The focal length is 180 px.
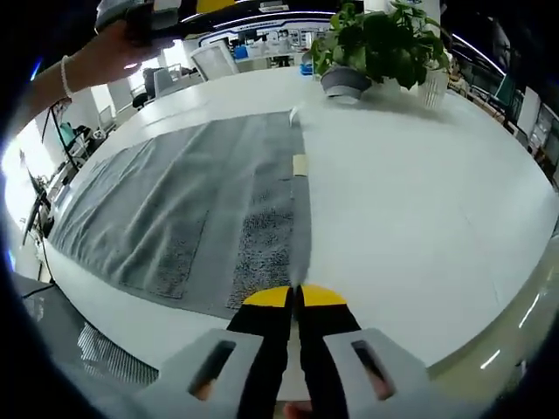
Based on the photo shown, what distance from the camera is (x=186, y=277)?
0.130m

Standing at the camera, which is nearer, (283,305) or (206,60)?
(283,305)

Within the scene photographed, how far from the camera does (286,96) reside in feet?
1.324

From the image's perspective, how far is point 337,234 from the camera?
0.486 feet

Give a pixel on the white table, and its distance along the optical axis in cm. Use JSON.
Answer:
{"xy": [419, 200], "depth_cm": 16.3}

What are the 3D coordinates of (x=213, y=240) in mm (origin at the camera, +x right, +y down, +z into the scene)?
(-67, 32, 153)

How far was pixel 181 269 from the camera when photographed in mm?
135

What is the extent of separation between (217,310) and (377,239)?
0.454ft

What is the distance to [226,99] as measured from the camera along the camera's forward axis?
44.7 centimetres

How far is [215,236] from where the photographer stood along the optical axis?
0.156 metres

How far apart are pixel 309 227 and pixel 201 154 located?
20.0cm

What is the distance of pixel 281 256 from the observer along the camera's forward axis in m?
0.139

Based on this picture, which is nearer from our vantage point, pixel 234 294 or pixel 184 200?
pixel 234 294

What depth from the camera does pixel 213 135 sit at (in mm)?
288

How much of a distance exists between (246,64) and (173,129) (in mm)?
3536

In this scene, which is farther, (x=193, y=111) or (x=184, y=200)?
(x=193, y=111)

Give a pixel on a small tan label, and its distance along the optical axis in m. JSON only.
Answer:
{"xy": [300, 165], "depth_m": 0.211}

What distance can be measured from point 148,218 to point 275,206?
0.511ft

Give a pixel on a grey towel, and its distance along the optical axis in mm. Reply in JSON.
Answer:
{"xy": [193, 206], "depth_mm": 181}

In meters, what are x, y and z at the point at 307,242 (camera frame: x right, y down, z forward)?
(0.015, 0.030, 0.146)
